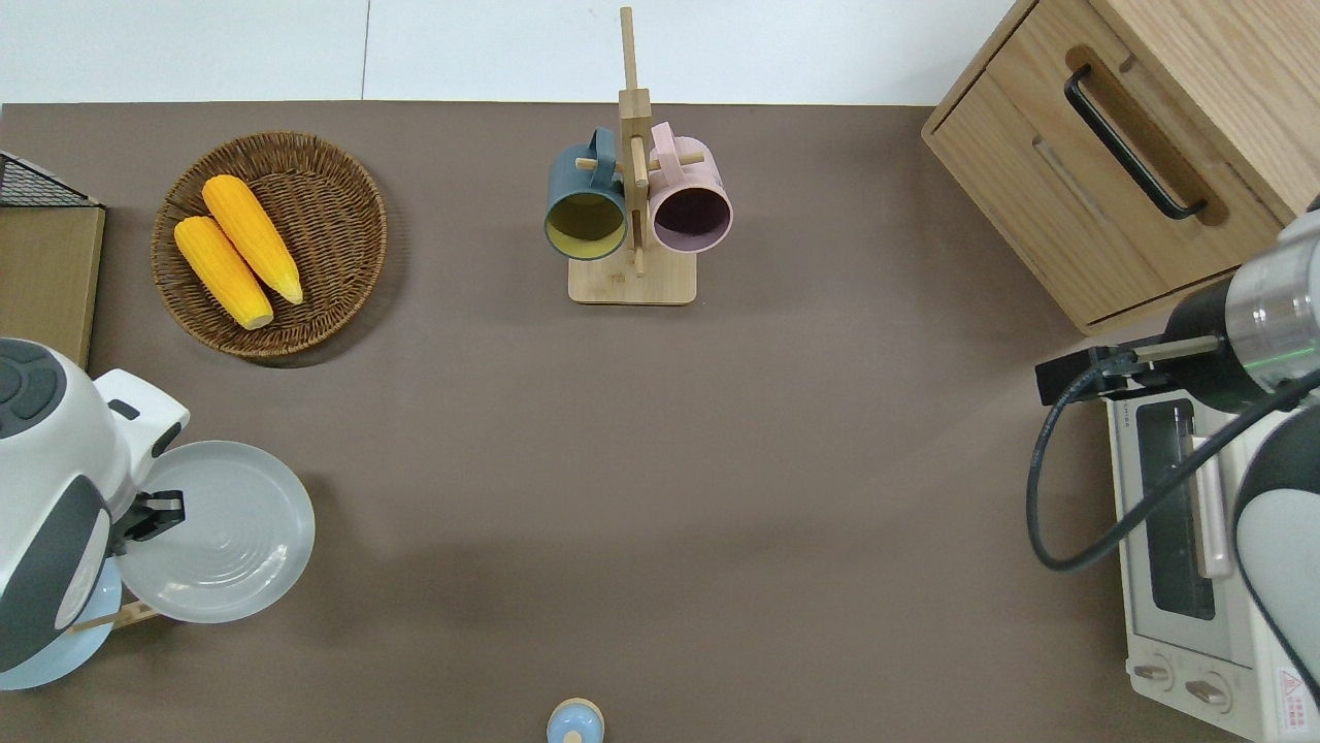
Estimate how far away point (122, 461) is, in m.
0.49
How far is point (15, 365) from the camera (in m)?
0.39
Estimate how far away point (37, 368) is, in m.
0.39
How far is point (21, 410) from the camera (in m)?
0.37
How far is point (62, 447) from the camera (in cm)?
39.7
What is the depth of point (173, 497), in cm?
62.0
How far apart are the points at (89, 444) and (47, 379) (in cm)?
5.1
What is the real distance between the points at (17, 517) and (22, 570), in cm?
2.8
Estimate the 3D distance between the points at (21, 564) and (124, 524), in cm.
19.3
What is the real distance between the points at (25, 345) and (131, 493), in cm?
16.2
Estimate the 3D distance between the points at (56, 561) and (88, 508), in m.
0.03
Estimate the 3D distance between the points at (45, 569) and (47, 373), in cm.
10.5
